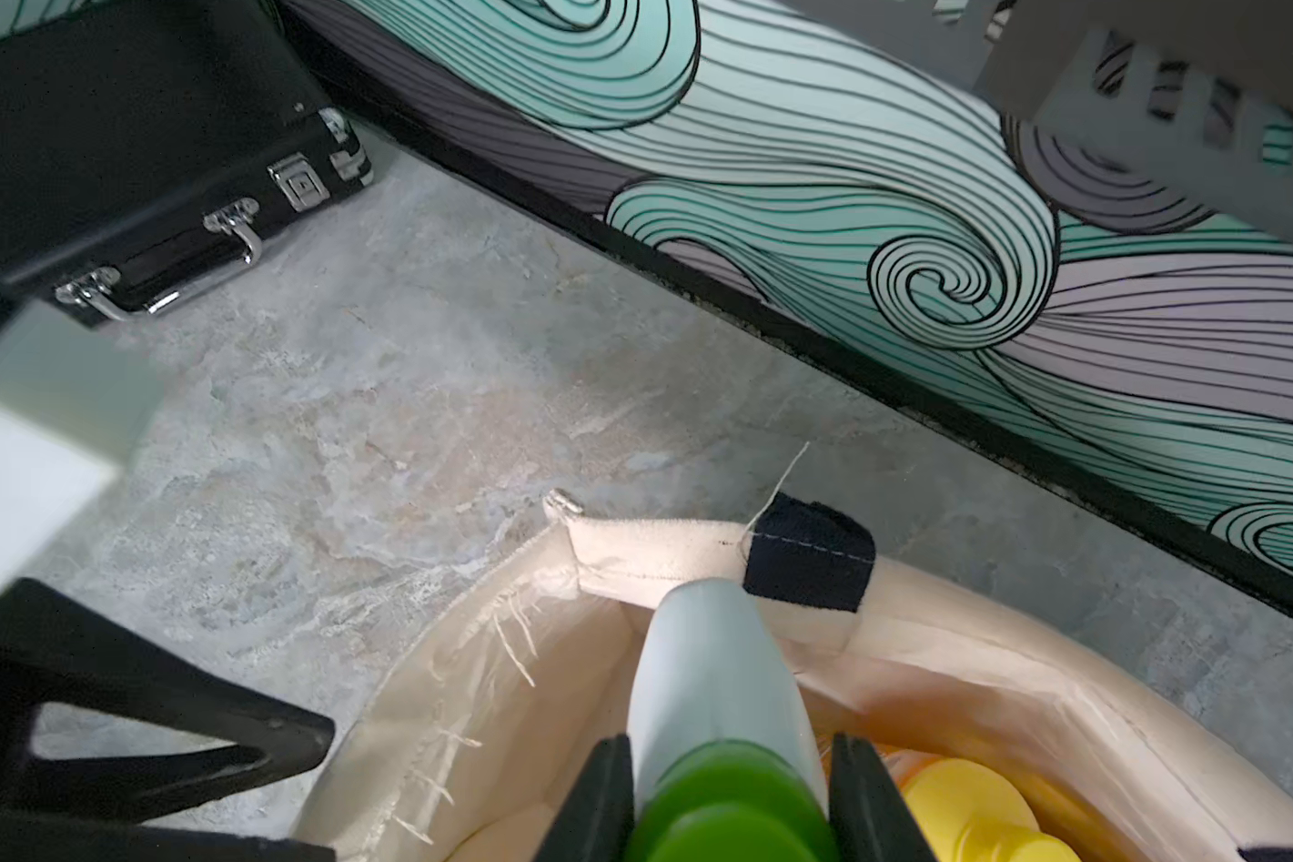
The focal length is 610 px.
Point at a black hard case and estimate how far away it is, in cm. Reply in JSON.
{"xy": [51, 156], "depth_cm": 41.4}
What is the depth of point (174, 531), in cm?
39.9
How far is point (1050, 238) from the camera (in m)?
0.36
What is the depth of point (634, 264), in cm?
51.6
